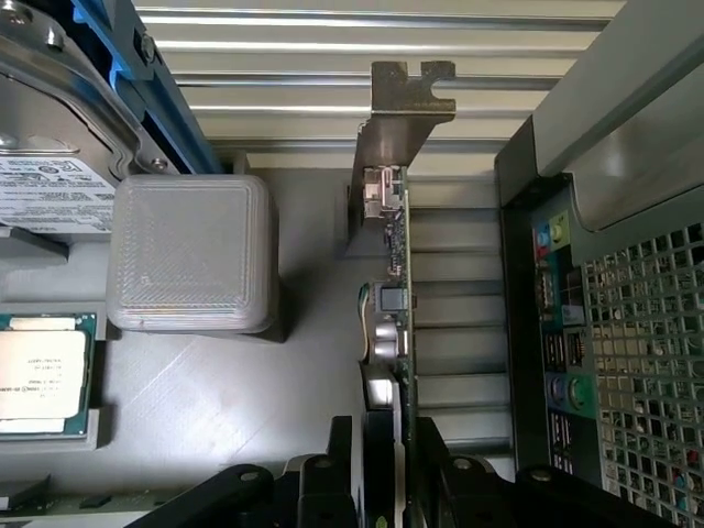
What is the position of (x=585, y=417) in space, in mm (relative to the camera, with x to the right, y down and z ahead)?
(93, 59, 170)

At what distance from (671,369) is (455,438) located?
10.9cm

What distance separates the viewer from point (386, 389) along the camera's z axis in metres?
0.13

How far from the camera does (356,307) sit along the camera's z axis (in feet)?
0.71

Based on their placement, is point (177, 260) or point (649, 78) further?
point (649, 78)

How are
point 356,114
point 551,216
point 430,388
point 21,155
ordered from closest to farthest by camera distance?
point 21,155
point 551,216
point 430,388
point 356,114

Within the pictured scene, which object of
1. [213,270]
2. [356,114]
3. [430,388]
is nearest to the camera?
[213,270]

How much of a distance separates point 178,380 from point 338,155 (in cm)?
14.1

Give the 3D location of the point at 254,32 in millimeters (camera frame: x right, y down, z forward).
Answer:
(-56, -138, 250)

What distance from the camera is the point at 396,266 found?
14.7cm

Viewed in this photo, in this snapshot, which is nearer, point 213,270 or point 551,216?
point 213,270

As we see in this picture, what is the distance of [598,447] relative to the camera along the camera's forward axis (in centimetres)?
16.2

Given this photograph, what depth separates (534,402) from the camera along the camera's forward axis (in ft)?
0.66

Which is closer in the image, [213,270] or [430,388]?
[213,270]

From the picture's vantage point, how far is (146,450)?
0.20 meters

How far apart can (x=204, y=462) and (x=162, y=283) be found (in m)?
0.16

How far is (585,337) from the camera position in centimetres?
17.0

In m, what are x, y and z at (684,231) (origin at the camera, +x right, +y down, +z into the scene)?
(0.095, -0.011, 0.122)

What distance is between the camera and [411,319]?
130 millimetres

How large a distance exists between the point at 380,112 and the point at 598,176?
0.12 meters

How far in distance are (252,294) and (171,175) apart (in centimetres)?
2.7

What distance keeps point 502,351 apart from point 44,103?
0.21 m

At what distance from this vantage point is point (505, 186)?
21.6cm
